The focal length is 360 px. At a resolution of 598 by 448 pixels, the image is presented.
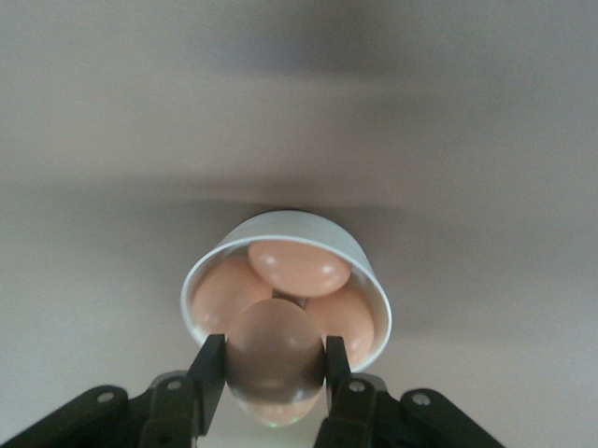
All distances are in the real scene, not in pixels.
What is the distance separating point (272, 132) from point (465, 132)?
9.8 cm

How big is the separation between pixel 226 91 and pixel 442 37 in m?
0.104

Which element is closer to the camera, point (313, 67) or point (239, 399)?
point (239, 399)

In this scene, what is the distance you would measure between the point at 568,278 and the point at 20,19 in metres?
0.332

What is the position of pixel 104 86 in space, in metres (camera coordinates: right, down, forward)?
(-0.102, -0.072, 0.186)

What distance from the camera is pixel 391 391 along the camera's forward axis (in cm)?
30.1

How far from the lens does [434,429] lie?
0.095m

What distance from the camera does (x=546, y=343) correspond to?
0.254 metres

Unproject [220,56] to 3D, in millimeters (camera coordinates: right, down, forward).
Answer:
(-39, -81, 173)

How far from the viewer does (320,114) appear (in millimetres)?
183

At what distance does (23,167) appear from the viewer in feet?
0.714

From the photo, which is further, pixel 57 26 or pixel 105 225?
pixel 105 225

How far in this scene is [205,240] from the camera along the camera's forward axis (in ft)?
0.764

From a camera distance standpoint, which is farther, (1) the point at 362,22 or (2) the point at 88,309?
(2) the point at 88,309

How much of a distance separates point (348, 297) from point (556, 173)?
0.420 feet

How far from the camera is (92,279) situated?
0.868ft

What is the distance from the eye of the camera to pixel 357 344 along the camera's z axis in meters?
0.200
